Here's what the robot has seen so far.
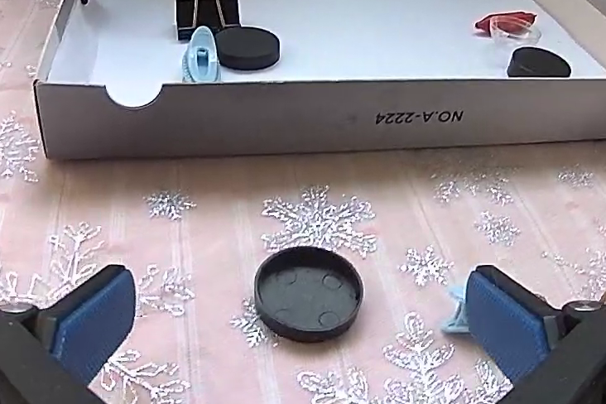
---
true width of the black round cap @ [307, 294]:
34 mm.
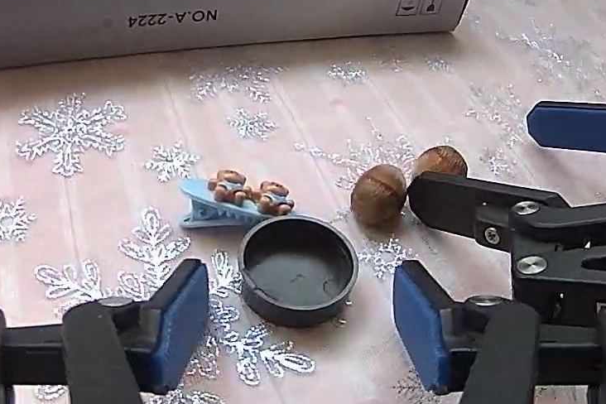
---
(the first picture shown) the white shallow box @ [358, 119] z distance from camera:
241 mm.
